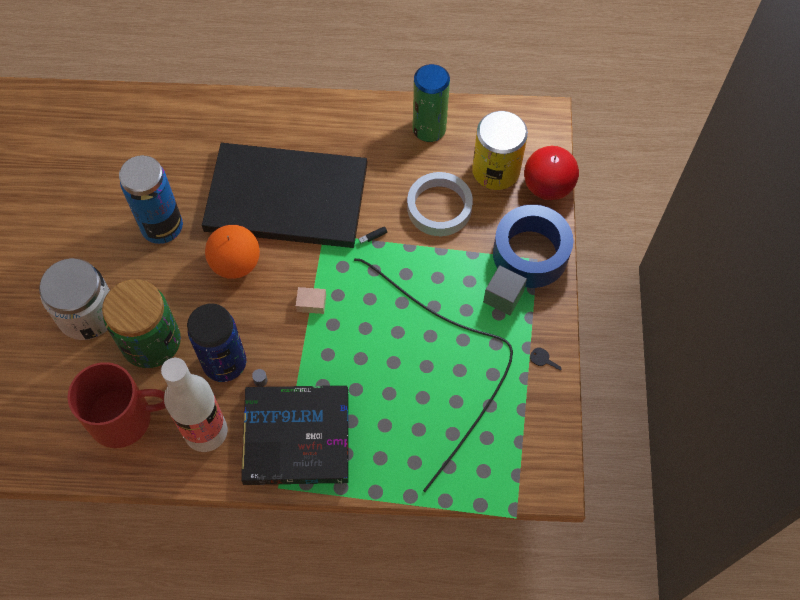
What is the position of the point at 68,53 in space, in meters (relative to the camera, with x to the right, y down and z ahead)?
(-0.773, -0.575, 2.479)

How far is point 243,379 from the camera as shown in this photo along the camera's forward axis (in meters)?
1.493

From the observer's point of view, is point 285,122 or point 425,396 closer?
point 425,396

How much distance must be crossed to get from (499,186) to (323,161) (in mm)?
271

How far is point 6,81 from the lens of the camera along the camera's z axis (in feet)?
5.605

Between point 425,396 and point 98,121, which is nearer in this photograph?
point 425,396

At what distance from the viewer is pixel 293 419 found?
4.733 feet

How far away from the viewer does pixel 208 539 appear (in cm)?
200.0

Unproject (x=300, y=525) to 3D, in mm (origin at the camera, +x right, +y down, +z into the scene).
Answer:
(-188, 427, 2012)

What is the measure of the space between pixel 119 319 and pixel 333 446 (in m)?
0.329

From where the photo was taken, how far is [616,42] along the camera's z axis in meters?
2.499

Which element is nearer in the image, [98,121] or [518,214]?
[518,214]

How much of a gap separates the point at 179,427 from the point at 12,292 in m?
0.376

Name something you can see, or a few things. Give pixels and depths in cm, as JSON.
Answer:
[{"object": "can", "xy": [430, 102], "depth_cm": 156.4}]

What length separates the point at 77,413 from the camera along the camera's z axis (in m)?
1.396

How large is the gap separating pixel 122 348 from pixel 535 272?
1.914 ft

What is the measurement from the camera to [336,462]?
1417 mm

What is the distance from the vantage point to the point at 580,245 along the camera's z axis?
7.445 ft
